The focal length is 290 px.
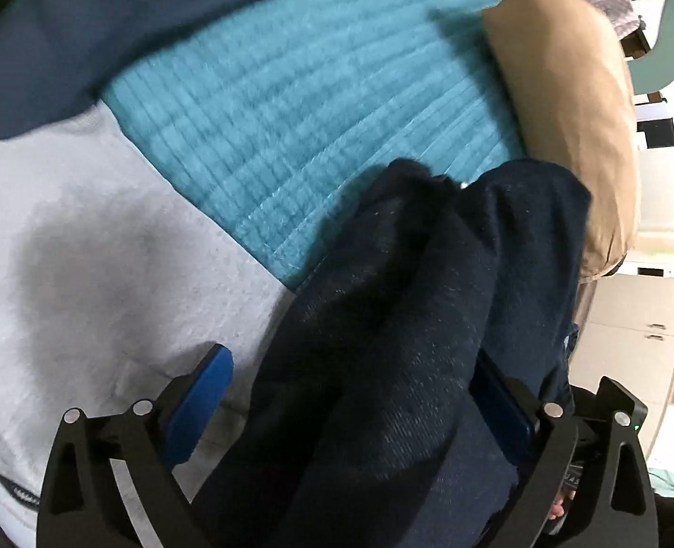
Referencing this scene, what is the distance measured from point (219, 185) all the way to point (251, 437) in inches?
3.99

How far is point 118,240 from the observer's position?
0.10 meters

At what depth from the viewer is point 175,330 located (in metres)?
0.11

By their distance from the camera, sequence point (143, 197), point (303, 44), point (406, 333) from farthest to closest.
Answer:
point (303, 44) → point (143, 197) → point (406, 333)

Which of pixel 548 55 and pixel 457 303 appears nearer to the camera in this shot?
pixel 457 303

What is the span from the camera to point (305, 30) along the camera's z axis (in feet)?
0.39

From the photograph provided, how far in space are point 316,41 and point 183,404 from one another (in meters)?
0.18

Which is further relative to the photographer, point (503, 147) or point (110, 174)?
point (503, 147)

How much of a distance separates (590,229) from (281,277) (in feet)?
0.78

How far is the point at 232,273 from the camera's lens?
4.66 inches

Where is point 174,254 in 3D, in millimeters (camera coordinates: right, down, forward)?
(-68, -8, 108)

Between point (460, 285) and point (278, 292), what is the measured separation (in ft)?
0.26

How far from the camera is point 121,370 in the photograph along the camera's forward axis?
0.320 ft

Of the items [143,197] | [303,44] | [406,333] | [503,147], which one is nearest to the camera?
[406,333]

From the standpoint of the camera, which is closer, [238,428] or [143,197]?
[143,197]

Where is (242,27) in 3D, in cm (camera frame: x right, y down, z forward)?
(-5.2, -12.7, 10.4)

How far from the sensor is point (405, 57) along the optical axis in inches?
5.74

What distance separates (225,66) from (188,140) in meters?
0.04

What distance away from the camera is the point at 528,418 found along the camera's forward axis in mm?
61

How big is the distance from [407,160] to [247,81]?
91 mm

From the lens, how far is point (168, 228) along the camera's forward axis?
10.5 centimetres

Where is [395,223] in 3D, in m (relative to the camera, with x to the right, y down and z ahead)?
(0.024, -0.021, 0.118)

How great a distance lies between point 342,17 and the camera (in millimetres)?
125
